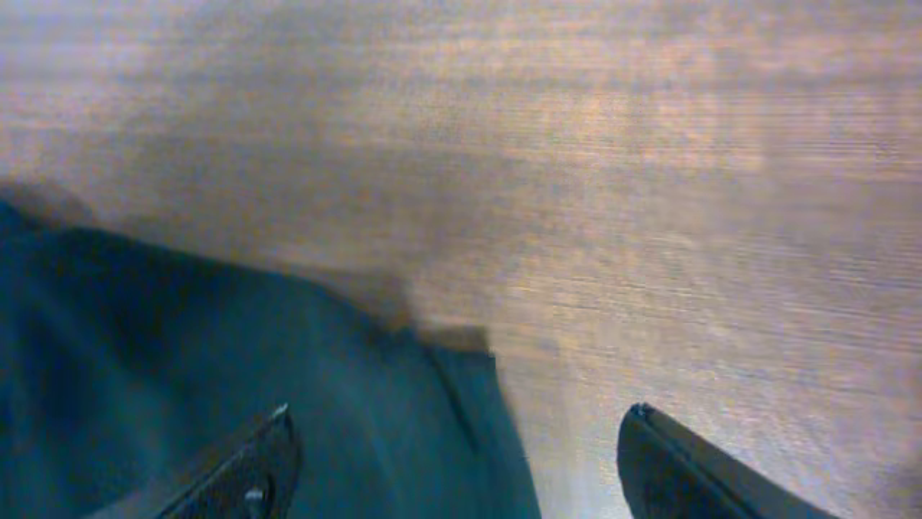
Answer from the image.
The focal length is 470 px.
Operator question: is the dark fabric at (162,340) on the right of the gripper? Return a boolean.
False
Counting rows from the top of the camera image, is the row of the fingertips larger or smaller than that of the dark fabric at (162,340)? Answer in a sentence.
The row number is larger for the fingertips.
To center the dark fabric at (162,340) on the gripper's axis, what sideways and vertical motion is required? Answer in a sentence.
Move 14.7 cm to the left and 6.2 cm down.
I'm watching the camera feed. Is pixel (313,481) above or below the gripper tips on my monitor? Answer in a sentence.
In the frame, pixel (313,481) is below the gripper tips.
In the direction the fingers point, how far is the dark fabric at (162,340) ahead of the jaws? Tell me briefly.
Looks like 11.9 cm.
